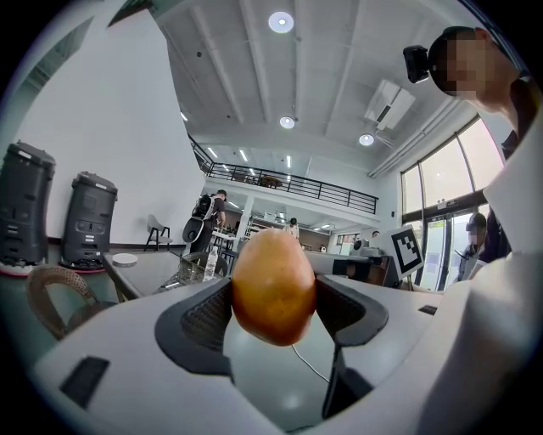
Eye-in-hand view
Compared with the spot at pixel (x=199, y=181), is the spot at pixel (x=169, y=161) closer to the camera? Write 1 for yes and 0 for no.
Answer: 1
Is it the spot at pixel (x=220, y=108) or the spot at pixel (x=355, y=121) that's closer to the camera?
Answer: spot at pixel (x=355, y=121)
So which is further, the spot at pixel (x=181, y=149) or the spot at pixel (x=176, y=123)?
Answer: spot at pixel (x=181, y=149)
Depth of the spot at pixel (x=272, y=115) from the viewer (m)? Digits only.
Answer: 4.88
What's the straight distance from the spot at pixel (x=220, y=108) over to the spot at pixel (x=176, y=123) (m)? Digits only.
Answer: 4.11
